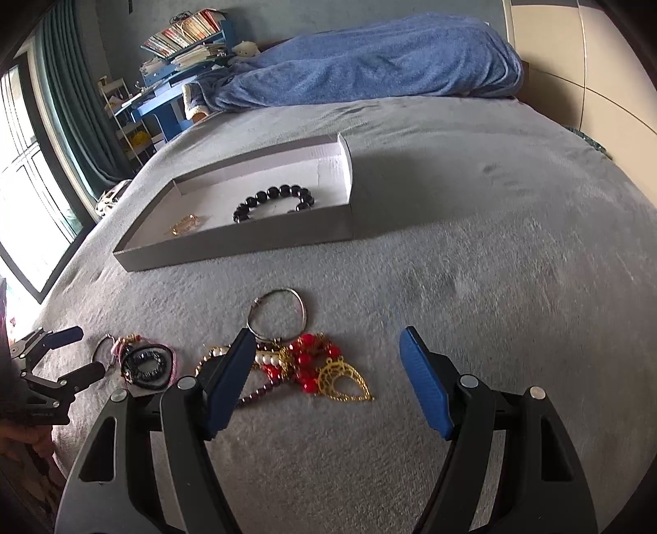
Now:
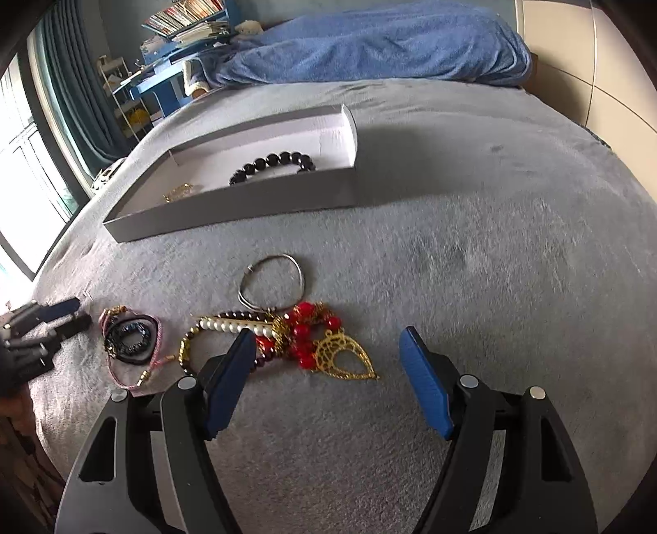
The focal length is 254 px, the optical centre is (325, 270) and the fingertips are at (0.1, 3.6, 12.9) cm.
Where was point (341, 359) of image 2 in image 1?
[341, 383]
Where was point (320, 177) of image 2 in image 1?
[318, 214]
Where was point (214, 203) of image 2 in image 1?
[220, 238]
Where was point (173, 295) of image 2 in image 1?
[185, 326]
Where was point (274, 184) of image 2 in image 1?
[276, 221]
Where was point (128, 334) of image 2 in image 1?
[143, 362]
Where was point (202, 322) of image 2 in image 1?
[214, 352]
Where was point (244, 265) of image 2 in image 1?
[251, 298]
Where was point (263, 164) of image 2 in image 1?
[265, 197]
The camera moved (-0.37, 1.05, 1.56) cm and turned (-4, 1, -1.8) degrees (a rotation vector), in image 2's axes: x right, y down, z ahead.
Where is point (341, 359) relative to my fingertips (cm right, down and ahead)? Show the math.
Same point in image 1: (341, 383)
Lens distortion: small
Without the rotation = (341, 383) rotated by (4, -1, 1.8) degrees = (333, 363)
Parallax in x = 333 − 341 = -8 px, too small to triangulate
Depth ≈ 12.3 cm
Right of the camera ≈ 0.8 cm
Down from the camera ≈ 4.5 cm
Offset = (right, down, depth) − fingertips = (0.8, 4.5, 12.3) − (0.1, 3.6, 12.9) = (0.7, 0.9, -0.6) cm
Would closing now pinch that exact spot? yes
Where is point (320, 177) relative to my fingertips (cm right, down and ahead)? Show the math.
Same point in image 1: (318, 214)
Lens distortion: too large to triangulate
Depth ≈ 17.6 cm
Right of the camera ≈ -0.4 cm
Down from the camera ≈ -6.7 cm
Offset = (right, down, depth) − fingertips = (-0.4, -6.7, 17.6) − (0.1, 3.6, 12.9) = (-0.5, -10.3, 4.7) cm
Would closing now pinch that exact spot? no
